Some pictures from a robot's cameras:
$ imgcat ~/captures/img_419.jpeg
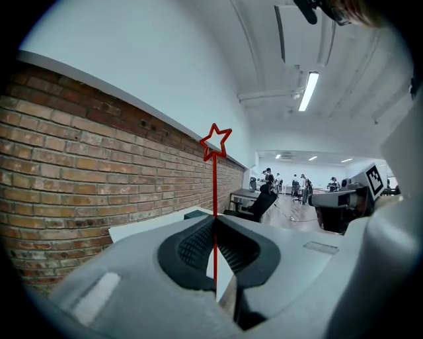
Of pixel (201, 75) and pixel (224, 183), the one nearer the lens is pixel (201, 75).
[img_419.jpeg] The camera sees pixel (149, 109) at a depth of 0.45 m.
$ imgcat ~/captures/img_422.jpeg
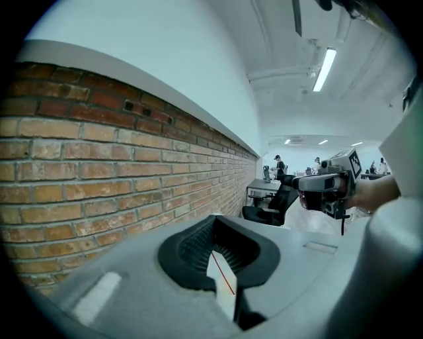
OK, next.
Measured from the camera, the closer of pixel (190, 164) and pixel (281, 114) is pixel (190, 164).
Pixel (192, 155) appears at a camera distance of 0.58 m.
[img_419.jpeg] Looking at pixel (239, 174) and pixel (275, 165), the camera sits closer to pixel (239, 174).
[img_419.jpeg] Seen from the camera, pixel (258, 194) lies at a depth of 2.23 m.
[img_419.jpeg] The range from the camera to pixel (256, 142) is 3.08 m.
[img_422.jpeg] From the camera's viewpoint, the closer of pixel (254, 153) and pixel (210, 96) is pixel (210, 96).
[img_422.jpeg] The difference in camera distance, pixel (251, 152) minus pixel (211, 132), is 1.22 m.
